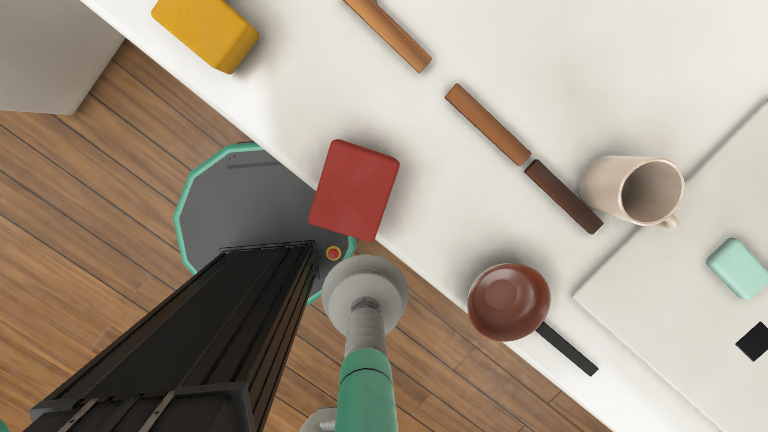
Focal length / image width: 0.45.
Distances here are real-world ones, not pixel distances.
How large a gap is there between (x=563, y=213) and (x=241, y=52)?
0.443m

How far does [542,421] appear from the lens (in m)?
1.612

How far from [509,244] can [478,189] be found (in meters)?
0.089

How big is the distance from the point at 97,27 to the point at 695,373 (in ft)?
5.284

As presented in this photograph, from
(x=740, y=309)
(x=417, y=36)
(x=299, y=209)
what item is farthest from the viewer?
(x=299, y=209)

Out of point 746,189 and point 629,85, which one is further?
point 746,189

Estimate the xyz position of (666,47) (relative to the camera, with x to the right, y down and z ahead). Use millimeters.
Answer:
(346, -206, 441)

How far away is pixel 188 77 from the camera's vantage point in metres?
0.420

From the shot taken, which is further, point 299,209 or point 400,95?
point 299,209

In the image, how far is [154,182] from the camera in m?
1.295

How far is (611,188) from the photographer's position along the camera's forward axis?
1.335 ft

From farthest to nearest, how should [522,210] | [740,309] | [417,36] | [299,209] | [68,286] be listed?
[68,286], [299,209], [740,309], [522,210], [417,36]

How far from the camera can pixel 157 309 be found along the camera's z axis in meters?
0.735

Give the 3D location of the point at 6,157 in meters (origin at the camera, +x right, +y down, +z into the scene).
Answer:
(-1.310, -0.203, 1.250)

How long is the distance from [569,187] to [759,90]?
0.869 ft

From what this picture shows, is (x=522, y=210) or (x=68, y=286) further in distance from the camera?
(x=68, y=286)

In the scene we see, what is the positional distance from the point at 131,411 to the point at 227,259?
0.592m

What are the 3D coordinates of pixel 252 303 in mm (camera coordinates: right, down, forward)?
(-266, 177, 729)

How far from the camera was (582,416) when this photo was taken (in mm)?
1618

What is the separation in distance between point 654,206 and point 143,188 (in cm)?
147.4

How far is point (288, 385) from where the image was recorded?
4.936 feet

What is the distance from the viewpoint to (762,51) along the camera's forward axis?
449 mm

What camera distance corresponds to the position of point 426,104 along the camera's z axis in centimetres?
44.1
